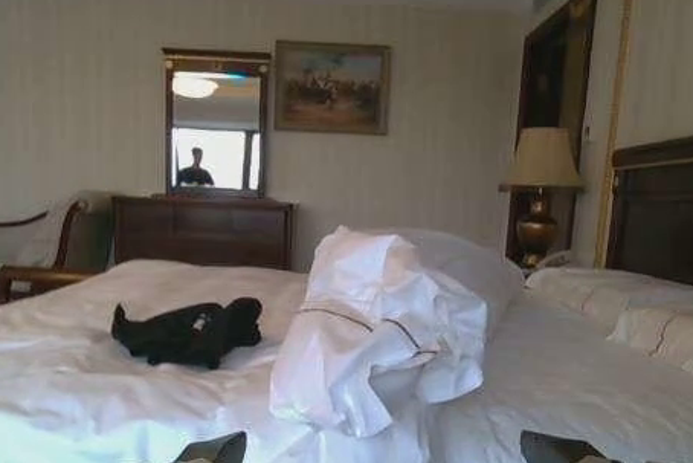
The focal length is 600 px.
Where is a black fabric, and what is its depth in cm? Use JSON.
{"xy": [194, 335], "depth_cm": 115.7}
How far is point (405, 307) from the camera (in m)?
0.835
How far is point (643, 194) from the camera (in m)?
2.464
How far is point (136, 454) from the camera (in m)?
0.811
